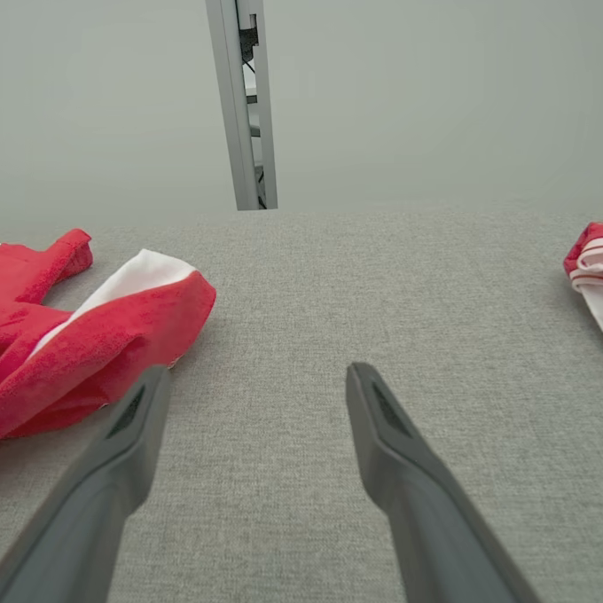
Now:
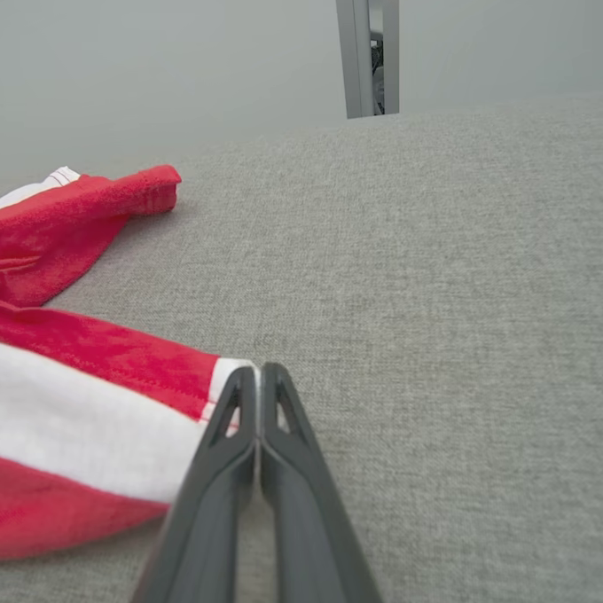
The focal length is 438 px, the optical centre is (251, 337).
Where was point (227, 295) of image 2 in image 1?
hidden
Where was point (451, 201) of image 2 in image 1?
[265, 274]
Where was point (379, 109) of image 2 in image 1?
[259, 202]
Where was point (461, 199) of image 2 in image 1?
[271, 273]
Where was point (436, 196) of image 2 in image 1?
[257, 271]
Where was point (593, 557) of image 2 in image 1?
[289, 456]
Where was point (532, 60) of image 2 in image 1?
[371, 174]
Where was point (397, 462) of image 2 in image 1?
[198, 420]
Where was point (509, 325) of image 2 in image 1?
[277, 346]
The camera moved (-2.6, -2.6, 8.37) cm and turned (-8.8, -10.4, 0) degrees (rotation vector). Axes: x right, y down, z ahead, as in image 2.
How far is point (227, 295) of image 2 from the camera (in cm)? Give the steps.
Same point in image 1: hidden, so can't triangulate
Depth: about 17.3 cm
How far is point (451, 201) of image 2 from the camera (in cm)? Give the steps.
Same point in image 1: (265, 274)
Lens distortion: small
Without the rotation = (265, 274) rotated by (8.8, 10.4, 0) degrees = (348, 201)
Shift in x = 348 - 451 = -103 px
Pixels from centre = 348 - 251 = 97 px
Depth = (focal length * move right - pixels from centre * move ahead) / shift = (438 * (-2.6) - 97 * 8.37) / (-103) = (-1138.8 - 811.89) / (-103) = -1950.69 / (-103) = 18.9 cm
